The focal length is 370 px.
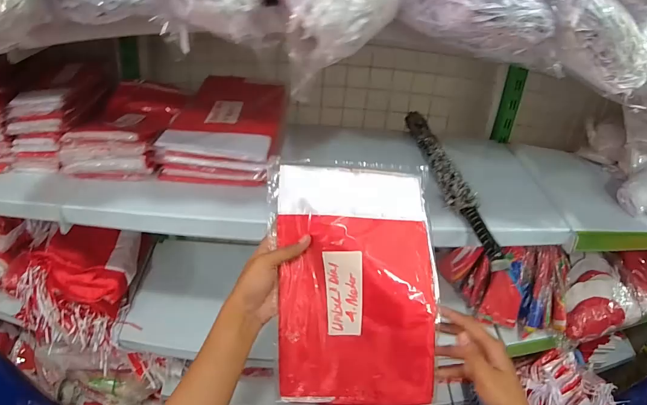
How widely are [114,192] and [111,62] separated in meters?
0.351

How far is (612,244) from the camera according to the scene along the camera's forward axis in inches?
22.19

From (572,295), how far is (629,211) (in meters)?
0.270

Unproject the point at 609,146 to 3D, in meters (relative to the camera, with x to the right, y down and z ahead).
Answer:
(0.768, -0.142, 0.770)

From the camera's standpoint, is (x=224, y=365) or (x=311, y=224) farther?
(x=311, y=224)

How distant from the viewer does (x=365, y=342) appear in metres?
0.407

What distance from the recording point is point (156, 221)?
0.507 metres

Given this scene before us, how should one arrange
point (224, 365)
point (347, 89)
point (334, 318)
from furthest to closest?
1. point (347, 89)
2. point (334, 318)
3. point (224, 365)

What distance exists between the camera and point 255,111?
2.117ft

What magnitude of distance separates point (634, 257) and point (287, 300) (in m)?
0.982

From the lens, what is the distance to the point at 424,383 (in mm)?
390

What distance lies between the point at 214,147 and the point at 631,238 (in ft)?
2.697

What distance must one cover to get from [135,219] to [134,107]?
0.277m

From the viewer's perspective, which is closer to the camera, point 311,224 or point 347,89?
point 311,224

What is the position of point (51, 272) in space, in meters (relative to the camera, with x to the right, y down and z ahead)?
(-0.602, 0.163, 0.648)

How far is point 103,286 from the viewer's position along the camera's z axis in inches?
26.39

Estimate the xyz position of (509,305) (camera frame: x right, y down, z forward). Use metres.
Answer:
(0.419, 0.238, 0.745)

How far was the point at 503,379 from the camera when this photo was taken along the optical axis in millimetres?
316

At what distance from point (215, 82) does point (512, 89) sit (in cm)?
66.7

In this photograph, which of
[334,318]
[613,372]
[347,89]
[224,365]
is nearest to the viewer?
[224,365]

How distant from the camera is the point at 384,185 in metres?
0.433

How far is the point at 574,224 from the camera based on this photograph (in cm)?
56.9
